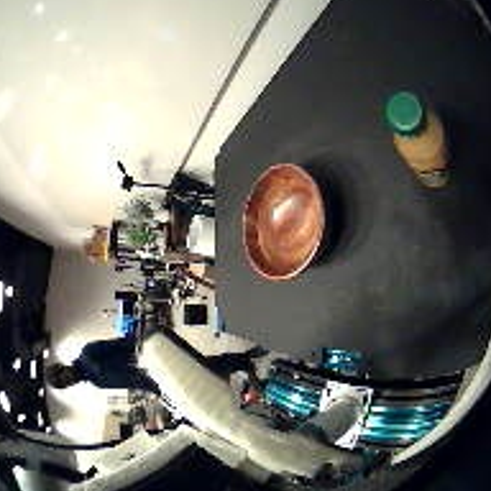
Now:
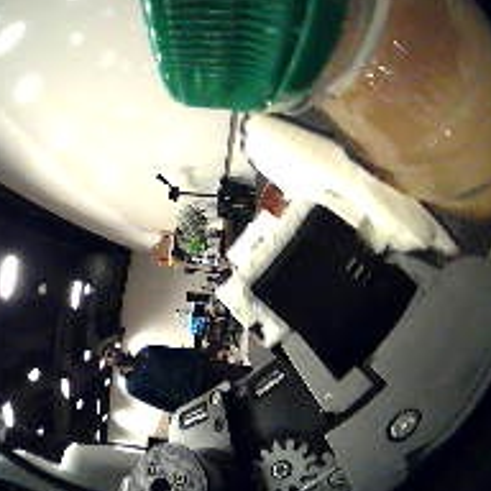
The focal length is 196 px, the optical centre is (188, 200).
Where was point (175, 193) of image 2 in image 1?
[129, 182]
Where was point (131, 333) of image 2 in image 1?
[58, 337]
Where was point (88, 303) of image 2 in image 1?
[10, 305]
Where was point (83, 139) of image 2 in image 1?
[42, 113]
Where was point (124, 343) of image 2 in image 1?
[52, 349]
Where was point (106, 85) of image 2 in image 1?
[96, 59]
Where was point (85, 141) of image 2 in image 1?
[44, 116]
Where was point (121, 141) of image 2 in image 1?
[86, 122]
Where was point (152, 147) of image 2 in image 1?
[117, 132]
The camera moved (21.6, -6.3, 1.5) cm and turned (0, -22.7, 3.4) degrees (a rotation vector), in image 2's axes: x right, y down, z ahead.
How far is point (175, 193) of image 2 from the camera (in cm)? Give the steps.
Match in image 1: (129, 182)
Lens distortion: small
With the camera's turn undone = (129, 182) rotated by (0, 22.7, -3.4) degrees = (207, 184)
Shift in x = 207 - 175 = 32 px
Pixels from centre = 207 - 188 = 19 px
Depth = (focal length * move right - pixels from centre * move ahead) / shift = (196 * 21.6 - 19 * 1.5) / 32 = (4233.6 - 28.5) / 32 = 4205.1 / 32 = 131.4 cm
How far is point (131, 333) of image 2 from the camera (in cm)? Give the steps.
Match in image 1: (58, 337)
Lens distortion: too large to triangulate
Depth by eye: about 592.9 cm
